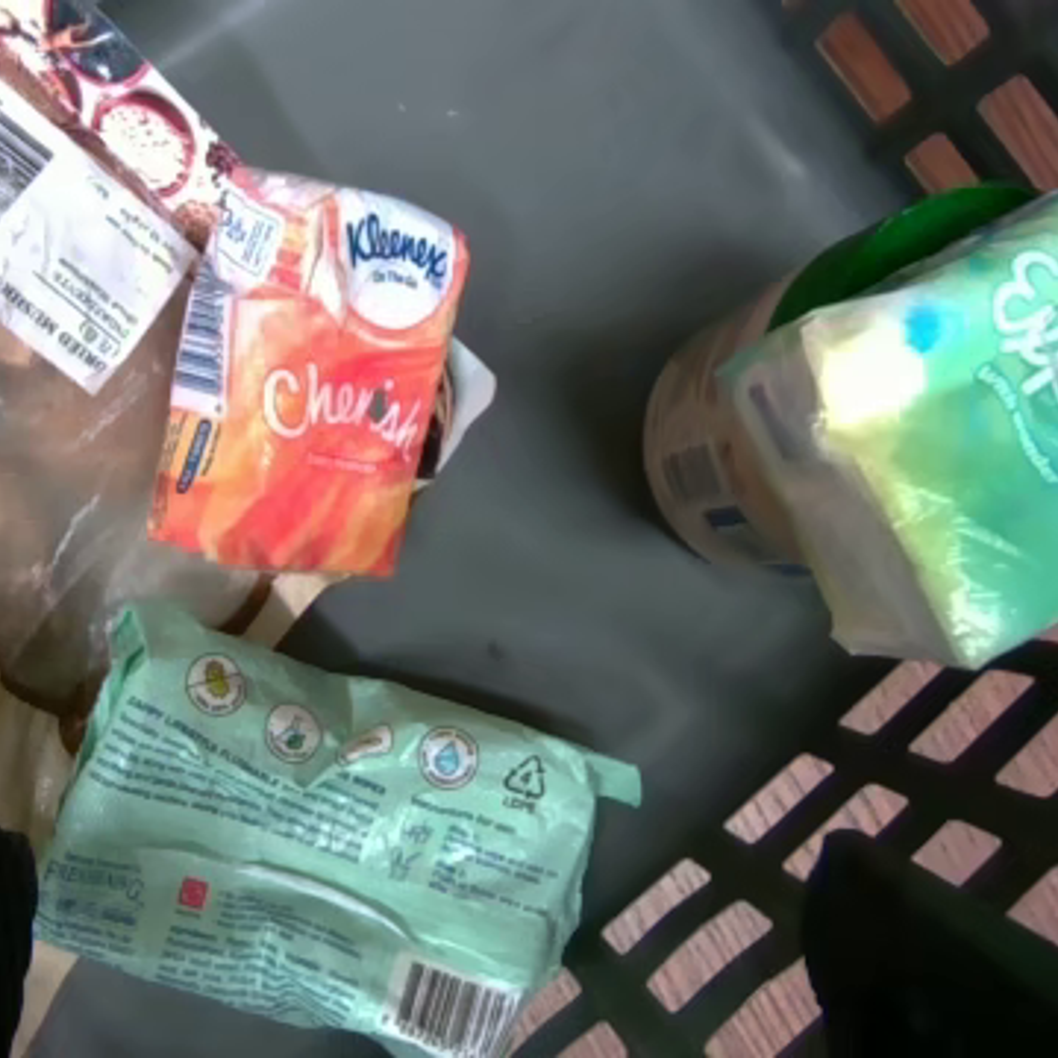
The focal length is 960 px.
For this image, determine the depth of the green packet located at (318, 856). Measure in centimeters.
19.4 centimeters or so.
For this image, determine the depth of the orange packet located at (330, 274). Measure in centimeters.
17.5 centimeters or so.
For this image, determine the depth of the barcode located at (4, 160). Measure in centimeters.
16.9 centimeters or so.
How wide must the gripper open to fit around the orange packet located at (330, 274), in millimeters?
I'd put it at 50 millimeters.
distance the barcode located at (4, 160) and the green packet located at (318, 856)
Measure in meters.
About 0.145 meters, straight-line.
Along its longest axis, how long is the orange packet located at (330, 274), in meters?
close to 0.072 meters
